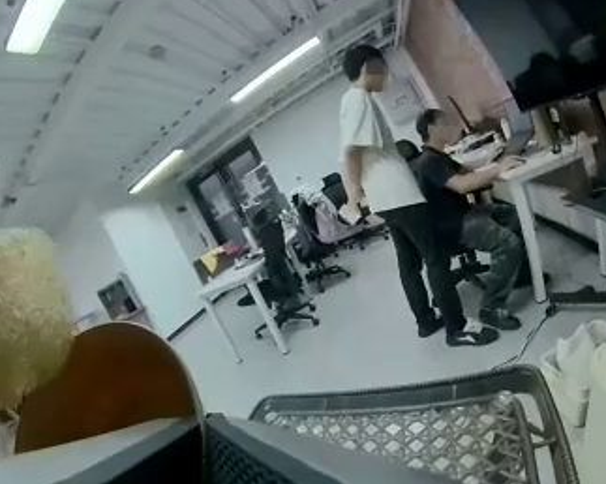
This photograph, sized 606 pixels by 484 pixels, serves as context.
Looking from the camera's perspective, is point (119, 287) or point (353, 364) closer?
point (353, 364)

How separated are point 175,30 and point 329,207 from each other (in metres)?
2.280

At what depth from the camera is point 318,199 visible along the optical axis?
3.121m

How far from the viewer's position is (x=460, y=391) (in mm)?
466

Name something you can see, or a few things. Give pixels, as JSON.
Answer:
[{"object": "mesh table", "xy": [449, 434]}, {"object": "bowl", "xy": [96, 385]}, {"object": "scrubber", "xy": [15, 310]}]

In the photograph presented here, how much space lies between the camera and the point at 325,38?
3316 millimetres

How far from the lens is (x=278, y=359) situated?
209.9 cm

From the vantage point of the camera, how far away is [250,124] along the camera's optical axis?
4443 millimetres

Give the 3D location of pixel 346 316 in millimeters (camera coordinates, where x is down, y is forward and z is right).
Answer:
(603, 2380, 372)

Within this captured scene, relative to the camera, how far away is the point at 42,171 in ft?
6.285

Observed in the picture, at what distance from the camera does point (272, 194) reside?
16.207 ft

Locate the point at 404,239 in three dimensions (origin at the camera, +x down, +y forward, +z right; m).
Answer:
(-0.021, 1.661, 0.571)

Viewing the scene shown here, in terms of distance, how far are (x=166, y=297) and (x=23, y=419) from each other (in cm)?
423.5

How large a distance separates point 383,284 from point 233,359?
5.008ft

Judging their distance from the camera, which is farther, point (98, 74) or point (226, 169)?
point (226, 169)

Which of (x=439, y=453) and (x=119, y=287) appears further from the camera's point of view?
(x=119, y=287)

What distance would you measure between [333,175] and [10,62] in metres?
4.079

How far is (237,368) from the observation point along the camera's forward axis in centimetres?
217.8
